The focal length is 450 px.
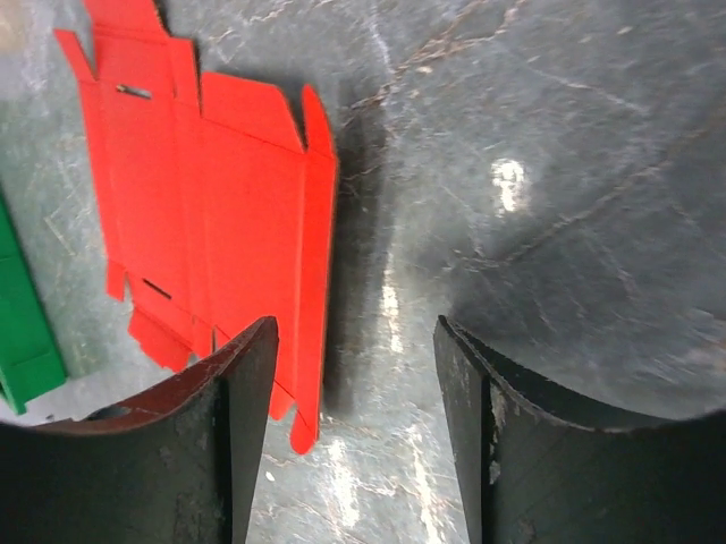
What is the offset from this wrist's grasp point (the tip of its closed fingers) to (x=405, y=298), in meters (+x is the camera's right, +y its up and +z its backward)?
(0.018, 0.009, -0.011)

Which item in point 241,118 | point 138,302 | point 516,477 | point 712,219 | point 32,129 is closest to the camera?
point 516,477

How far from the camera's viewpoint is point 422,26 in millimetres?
126

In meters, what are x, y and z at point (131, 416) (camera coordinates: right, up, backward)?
(-0.037, -0.023, -0.071)

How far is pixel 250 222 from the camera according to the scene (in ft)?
0.662

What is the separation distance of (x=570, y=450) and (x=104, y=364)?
48.1 cm

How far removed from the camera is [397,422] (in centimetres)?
18.2

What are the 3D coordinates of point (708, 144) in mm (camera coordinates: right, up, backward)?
(74, 27, -93)

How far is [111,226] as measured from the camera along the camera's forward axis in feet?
0.991

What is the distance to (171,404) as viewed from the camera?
8.0 centimetres

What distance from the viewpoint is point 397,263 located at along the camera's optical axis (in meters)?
0.158

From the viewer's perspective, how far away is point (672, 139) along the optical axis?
97mm

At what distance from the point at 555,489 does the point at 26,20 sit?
0.420m

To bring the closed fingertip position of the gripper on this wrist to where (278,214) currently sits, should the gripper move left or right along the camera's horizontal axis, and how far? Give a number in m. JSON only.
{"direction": "left", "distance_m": 0.032}

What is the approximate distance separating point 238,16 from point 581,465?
188 mm

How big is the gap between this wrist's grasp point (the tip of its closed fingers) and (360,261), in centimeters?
3.0

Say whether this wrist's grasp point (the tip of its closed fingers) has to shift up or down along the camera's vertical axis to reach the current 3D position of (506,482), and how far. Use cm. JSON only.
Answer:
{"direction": "down", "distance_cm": 1.9}

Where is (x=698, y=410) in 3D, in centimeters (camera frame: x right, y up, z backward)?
(8.4, -3.4, -10.9)

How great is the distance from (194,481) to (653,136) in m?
0.117

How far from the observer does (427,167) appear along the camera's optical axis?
0.454 feet

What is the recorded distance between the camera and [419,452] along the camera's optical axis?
179mm

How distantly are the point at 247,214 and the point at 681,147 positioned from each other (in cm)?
16.0

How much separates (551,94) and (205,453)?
4.41 inches

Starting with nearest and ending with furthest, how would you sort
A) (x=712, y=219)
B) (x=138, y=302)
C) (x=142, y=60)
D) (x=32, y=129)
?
(x=712, y=219) < (x=142, y=60) < (x=138, y=302) < (x=32, y=129)

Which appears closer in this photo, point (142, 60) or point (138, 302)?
point (142, 60)

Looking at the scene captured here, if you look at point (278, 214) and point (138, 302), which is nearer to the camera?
point (278, 214)

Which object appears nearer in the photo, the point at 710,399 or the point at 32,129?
the point at 710,399
